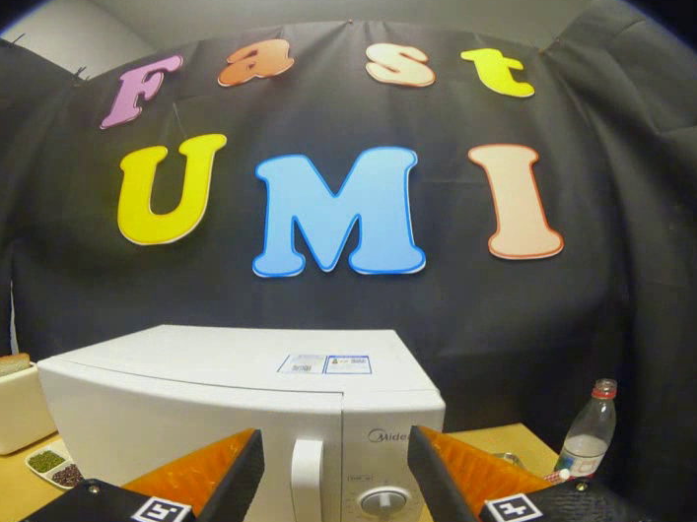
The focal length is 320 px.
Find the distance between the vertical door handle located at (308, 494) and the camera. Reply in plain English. In this image, the depth of the vertical door handle located at (308, 494) is roughly 157 mm.
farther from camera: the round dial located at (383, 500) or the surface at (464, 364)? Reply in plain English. Ranking the round dial located at (383, 500) and the surface at (464, 364) by depth, the farther comes out as the surface at (464, 364).
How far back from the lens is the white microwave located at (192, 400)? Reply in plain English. Measured from the camera, the white microwave located at (192, 400) is 183 mm away.
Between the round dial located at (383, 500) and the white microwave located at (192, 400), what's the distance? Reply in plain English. In the real scene, the round dial located at (383, 500) and the white microwave located at (192, 400) are separated by 167 mm, point to point.
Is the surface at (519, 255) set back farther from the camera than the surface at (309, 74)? no
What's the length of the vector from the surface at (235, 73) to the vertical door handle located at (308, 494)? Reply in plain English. Straight-line distance, the surface at (235, 73) to the vertical door handle located at (308, 494): 1071 mm.
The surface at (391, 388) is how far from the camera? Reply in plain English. The surface at (391, 388) appears at a camera distance of 214 mm.
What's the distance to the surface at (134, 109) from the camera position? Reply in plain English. The distance from the camera to the surface at (134, 109) is 742 mm.
